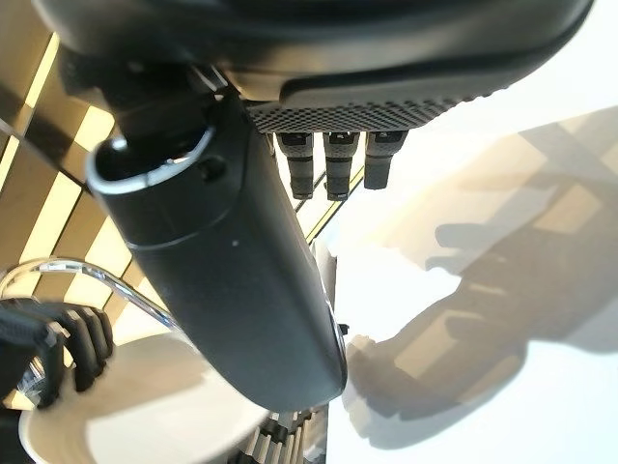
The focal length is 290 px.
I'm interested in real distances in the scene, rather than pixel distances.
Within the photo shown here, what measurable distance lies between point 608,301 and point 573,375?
2.1 centimetres

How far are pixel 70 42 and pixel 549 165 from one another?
0.173 m

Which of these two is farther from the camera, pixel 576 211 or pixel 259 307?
pixel 576 211

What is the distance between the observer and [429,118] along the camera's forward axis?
0.072 m

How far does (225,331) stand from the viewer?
69mm

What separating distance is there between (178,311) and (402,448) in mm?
96

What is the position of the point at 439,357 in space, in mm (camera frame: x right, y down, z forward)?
(53, 47, 118)

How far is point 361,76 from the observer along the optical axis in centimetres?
5.0

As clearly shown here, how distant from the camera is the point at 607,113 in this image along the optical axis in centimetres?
12.0

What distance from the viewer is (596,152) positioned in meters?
0.112

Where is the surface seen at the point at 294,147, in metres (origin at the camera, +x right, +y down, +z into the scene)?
(-0.006, -0.043, 0.133)

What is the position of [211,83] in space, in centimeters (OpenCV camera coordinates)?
(-1.6, -2.6, 4.9)

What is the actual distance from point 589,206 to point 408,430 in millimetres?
101

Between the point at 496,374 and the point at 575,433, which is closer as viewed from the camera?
the point at 575,433

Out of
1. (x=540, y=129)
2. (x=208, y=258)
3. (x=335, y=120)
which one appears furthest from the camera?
(x=540, y=129)

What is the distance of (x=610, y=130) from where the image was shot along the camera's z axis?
0.112 metres

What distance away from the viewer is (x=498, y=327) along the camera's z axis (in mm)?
101

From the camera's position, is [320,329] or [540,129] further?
[540,129]

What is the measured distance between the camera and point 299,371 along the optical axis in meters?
0.084

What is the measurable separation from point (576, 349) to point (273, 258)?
0.080 m

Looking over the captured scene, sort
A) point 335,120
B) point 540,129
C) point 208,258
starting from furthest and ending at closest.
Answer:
point 540,129 → point 335,120 → point 208,258

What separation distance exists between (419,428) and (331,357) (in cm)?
4.8

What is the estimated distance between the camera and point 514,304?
10.1 cm
